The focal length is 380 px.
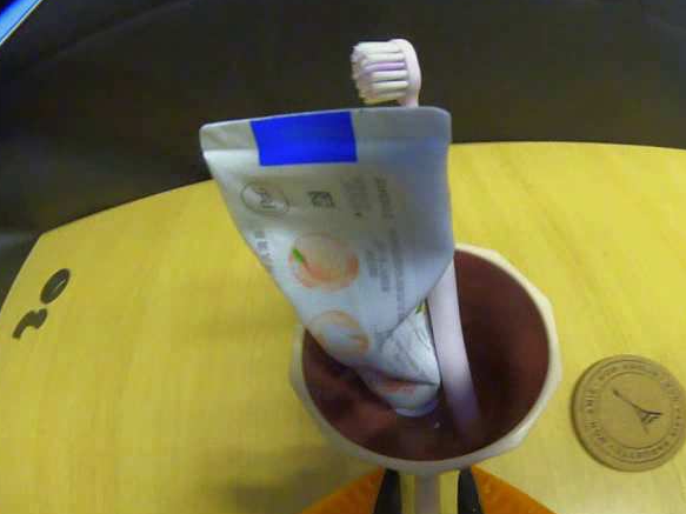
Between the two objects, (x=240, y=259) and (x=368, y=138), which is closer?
(x=368, y=138)

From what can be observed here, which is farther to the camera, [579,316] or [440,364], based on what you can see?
[579,316]

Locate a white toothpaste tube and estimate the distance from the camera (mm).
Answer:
(339,226), 78 mm

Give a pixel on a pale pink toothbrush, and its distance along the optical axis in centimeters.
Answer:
(385,69), 9.7 centimeters

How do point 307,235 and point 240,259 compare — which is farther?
point 240,259

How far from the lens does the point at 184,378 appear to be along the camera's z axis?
0.253m

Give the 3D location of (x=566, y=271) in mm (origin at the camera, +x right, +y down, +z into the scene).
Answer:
(175, 9, 260)

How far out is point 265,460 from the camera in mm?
199

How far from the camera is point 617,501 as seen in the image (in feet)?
0.424

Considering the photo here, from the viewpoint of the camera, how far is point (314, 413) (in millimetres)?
95

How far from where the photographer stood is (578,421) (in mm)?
173

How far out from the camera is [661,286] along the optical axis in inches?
8.97

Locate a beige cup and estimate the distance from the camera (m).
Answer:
(519, 342), 0.112 m

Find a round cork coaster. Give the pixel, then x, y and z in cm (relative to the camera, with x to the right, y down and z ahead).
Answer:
(630, 412), at (17.8, 10.9, 16.7)

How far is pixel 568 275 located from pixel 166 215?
42.4cm

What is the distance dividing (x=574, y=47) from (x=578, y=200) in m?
0.184

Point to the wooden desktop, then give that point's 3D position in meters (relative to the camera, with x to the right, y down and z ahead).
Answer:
(151, 401), at (-0.154, 0.114, 0.243)

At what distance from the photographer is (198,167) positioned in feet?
1.309

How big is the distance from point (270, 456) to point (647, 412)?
0.248 m

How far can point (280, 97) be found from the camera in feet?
1.051

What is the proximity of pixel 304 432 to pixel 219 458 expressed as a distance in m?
0.064

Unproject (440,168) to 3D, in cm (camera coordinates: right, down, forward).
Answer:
(1.7, -1.8, 6.5)
